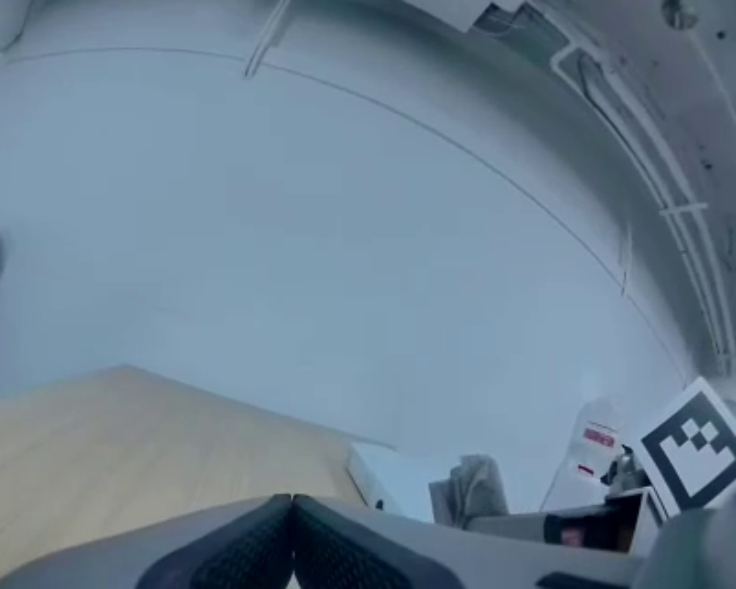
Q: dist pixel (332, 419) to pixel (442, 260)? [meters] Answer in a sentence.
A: A string stretched from pixel (332, 419) to pixel (442, 260) would measure 0.746 m.
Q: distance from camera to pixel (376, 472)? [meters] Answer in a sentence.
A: Pixel (376, 472) appears at a camera distance of 0.439 m.
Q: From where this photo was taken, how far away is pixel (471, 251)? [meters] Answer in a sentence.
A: Pixel (471, 251) sits 1.223 m from the camera.
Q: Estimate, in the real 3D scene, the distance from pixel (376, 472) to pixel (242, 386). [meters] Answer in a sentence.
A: The segment joining pixel (376, 472) and pixel (242, 386) has a length of 0.558 m.
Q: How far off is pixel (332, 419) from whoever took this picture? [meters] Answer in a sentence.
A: Pixel (332, 419) lies at roughly 0.882 m from the camera.
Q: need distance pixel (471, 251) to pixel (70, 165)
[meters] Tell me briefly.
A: Straight-line distance, pixel (471, 251) to pixel (70, 165): 1.680 m.
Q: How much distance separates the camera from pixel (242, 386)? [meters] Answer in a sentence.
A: The scene depth at pixel (242, 386) is 0.795 m.
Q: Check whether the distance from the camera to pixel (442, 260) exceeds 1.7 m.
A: no
